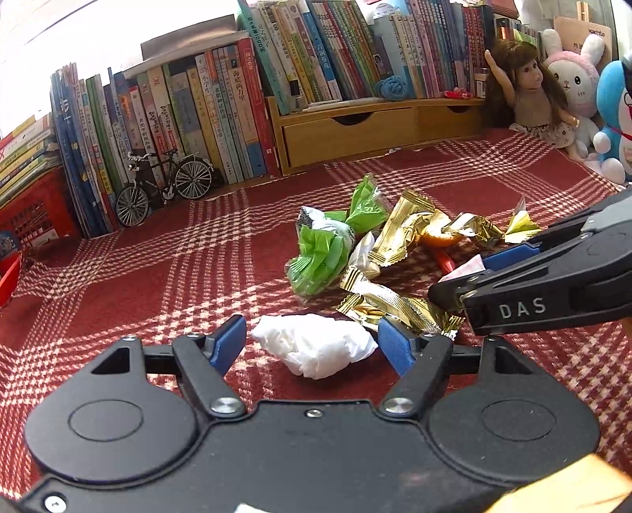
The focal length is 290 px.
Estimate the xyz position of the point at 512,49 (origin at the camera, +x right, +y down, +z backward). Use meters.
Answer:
(0.369, -0.371, -0.357)

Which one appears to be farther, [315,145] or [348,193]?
[315,145]

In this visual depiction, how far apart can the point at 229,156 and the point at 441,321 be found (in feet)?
1.394

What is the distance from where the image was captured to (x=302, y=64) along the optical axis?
44.5cm

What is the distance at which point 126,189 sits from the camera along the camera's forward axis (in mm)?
383

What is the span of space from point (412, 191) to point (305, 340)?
0.496 ft

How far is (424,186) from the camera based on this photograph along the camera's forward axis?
343mm

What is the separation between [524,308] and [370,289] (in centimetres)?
9.7

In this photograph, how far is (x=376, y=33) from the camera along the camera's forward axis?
0.438 m

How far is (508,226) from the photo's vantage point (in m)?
0.230

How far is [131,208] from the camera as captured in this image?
0.391m

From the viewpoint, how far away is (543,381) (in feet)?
0.180

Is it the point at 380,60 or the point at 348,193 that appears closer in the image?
the point at 348,193

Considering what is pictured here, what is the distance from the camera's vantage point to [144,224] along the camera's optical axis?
15.14 inches

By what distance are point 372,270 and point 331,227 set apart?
0.154 feet

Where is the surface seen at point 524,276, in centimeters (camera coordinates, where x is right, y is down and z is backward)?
(8.1, 1.1, -9.2)

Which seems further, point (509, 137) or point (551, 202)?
point (509, 137)

